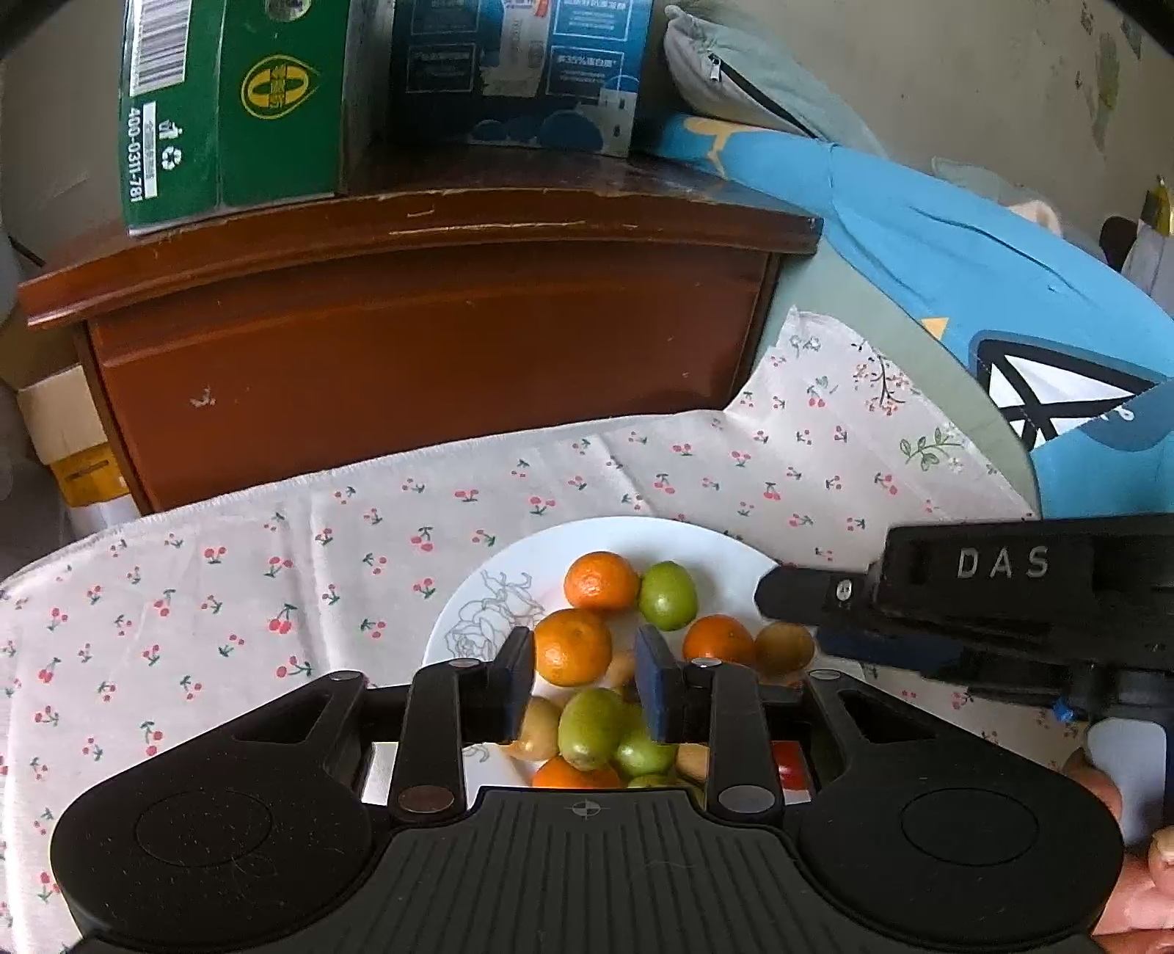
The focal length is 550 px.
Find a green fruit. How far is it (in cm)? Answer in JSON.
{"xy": [666, 588], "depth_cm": 24.8}
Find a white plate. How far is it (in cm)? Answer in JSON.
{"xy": [515, 588], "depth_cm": 26.0}
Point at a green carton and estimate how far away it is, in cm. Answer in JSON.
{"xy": [246, 104], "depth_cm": 15.2}
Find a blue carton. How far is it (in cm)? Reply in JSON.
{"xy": [548, 74], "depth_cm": 37.2}
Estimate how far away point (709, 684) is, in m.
0.10
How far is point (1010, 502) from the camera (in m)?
0.24
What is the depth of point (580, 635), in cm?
22.0
